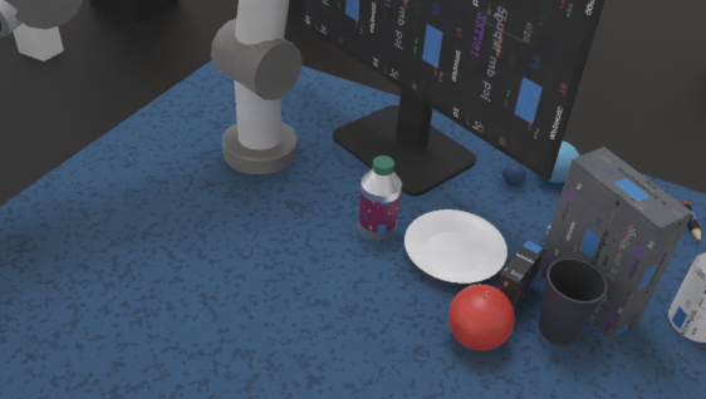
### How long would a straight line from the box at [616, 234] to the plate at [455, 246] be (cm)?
25.7 cm

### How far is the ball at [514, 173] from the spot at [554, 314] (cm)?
31.9 cm

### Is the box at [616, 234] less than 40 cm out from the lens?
no

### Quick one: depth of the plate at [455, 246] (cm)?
100.8 cm

